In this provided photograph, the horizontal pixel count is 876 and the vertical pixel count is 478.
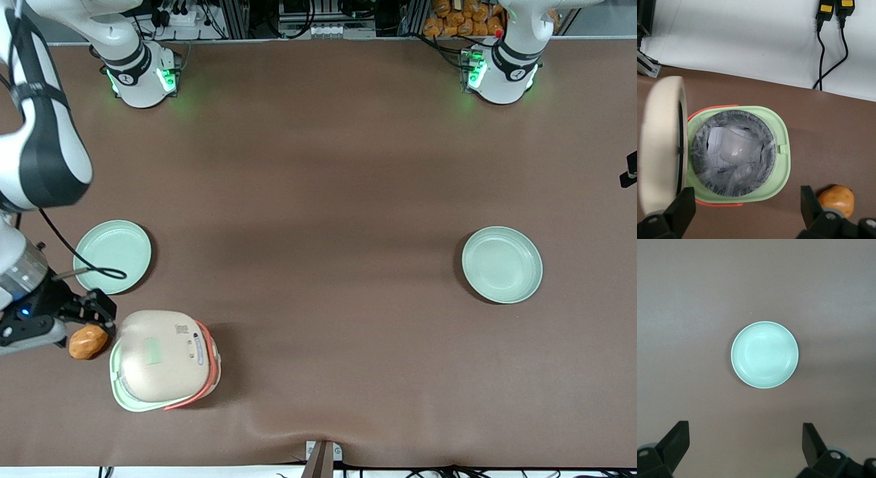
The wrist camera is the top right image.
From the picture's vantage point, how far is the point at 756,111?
320 mm

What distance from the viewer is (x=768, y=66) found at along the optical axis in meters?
0.537

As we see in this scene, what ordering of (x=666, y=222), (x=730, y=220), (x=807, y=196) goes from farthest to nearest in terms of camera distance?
(x=730, y=220), (x=807, y=196), (x=666, y=222)

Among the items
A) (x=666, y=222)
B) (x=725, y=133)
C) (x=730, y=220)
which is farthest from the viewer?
(x=730, y=220)

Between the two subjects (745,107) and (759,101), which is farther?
(759,101)

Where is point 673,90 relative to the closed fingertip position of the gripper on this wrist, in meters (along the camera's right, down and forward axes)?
(-0.090, -0.087, 0.069)

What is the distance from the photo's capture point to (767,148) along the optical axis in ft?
0.998

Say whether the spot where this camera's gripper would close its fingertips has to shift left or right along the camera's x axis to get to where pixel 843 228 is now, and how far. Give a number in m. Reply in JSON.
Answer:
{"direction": "right", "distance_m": 0.047}

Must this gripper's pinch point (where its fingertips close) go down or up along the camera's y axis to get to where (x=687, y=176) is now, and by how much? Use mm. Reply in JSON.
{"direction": "down", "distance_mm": 40}

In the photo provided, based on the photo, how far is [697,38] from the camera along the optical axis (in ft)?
1.857

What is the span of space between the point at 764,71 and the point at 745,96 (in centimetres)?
9.3

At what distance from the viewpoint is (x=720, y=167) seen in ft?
1.003

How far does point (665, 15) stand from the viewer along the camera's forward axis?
1.937 feet

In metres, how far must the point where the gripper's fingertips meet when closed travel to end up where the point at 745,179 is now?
0.158

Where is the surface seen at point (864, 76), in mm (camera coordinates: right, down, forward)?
(295, -117, 514)

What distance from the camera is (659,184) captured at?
200 mm

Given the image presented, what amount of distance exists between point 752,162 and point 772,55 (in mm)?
349

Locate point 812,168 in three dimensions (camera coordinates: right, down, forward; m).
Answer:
(0.139, 0.119, 0.467)

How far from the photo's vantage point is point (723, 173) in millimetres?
306

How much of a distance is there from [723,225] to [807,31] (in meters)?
0.564

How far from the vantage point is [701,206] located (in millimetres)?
466

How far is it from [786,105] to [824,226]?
0.424 meters

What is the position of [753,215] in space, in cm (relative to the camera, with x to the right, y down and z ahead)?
(-0.6, 22.8, 45.3)

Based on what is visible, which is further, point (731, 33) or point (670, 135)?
point (731, 33)

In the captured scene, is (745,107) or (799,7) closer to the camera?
(745,107)

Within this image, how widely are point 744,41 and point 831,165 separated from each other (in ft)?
1.352

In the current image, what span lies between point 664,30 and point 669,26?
0.073 ft
